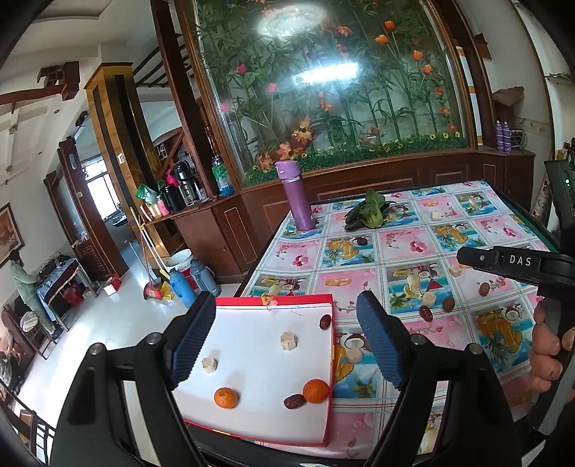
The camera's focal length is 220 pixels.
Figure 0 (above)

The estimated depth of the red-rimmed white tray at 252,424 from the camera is twenty-one centimetres.
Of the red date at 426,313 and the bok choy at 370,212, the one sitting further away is the bok choy.
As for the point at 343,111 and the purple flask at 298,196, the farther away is the point at 343,111.
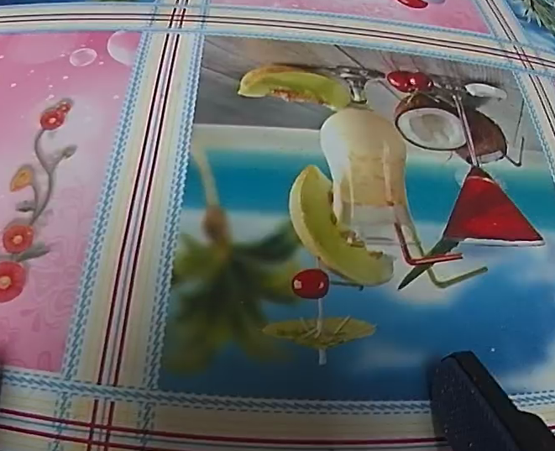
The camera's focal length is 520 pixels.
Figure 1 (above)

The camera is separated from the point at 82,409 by ten centimetres.
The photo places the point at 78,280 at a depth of twelve centimetres.
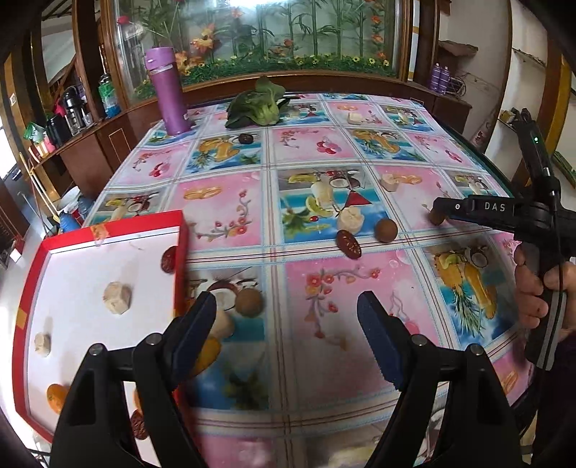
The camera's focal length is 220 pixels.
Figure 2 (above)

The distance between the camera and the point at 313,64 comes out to one hundred one centimetres.
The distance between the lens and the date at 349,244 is twenty centimetres.
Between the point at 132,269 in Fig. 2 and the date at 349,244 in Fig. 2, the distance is twenty-two centimetres.
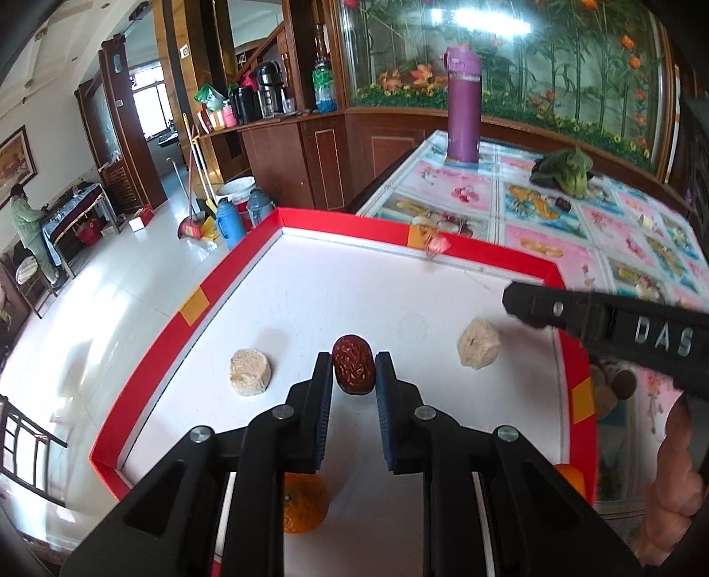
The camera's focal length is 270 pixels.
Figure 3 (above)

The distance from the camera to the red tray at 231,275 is twenty centimetres.
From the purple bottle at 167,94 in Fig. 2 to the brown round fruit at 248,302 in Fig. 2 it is forty-seven centimetres.
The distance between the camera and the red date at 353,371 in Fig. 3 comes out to eleven centimetres.
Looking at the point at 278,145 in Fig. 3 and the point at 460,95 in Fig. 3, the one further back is the point at 278,145 in Fig. 3.
